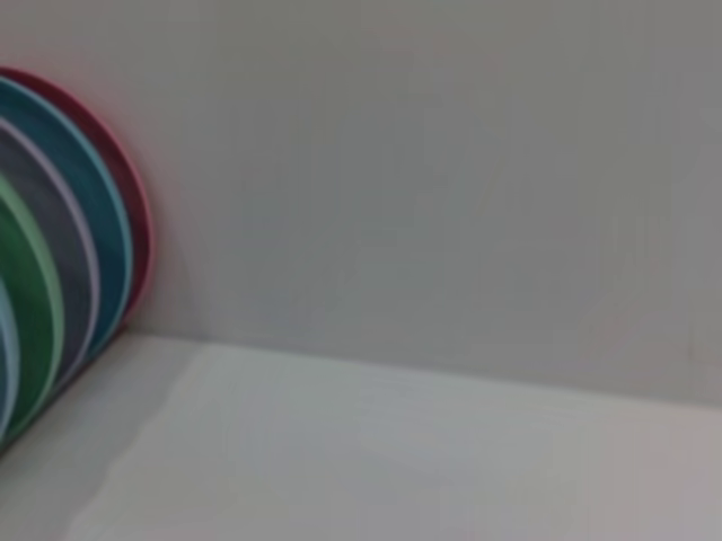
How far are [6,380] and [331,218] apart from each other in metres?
0.19

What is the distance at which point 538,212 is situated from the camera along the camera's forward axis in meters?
0.38

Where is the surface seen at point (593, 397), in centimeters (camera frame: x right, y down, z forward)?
(13.4, 7.5, 40.8)

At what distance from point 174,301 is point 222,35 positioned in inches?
7.16

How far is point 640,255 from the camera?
37.3 centimetres

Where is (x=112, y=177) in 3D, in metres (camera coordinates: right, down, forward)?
(-0.153, -0.056, 0.410)

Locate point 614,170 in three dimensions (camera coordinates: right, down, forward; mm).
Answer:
(128, -53, 359)

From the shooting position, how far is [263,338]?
46.3 cm

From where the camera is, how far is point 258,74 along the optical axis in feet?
1.27

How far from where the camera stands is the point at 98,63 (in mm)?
408

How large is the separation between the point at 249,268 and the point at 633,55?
0.25 meters

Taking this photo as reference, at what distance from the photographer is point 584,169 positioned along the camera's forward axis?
0.36m

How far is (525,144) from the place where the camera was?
1.193ft

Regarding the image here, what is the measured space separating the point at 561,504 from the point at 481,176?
0.17 m

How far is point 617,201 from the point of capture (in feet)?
1.20

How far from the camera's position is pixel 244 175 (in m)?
0.41

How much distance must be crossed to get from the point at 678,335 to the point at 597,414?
0.06 metres

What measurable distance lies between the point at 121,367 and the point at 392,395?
0.18 meters
